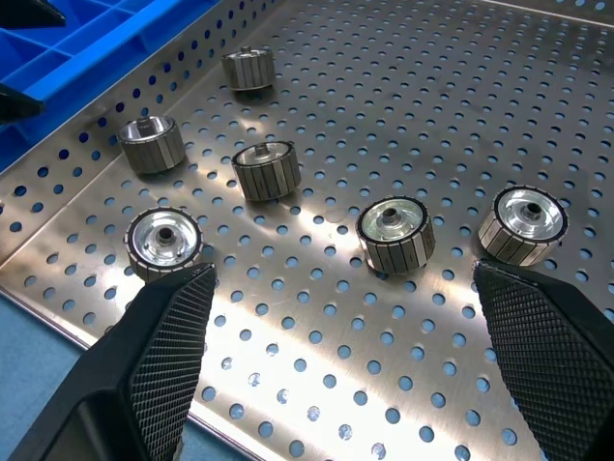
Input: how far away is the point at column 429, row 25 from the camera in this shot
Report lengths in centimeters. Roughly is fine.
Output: About 36 cm.
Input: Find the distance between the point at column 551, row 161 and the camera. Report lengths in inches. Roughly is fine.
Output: It's roughly 10 in from the lens.
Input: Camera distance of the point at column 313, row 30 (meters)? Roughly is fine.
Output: It's 0.36 m away.
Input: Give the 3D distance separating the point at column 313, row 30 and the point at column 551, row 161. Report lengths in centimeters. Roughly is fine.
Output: Around 24 cm.
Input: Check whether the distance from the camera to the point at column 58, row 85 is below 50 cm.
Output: Yes
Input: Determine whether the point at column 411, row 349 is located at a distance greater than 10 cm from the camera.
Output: Yes
